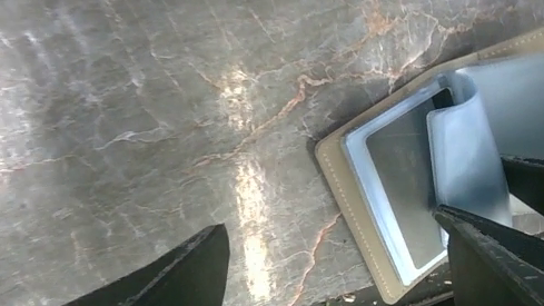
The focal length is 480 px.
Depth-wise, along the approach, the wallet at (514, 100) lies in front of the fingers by 0.105 m.
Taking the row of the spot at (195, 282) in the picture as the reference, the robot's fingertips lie above it.
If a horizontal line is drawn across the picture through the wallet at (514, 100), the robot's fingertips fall below it.
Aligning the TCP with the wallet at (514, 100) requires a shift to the right.
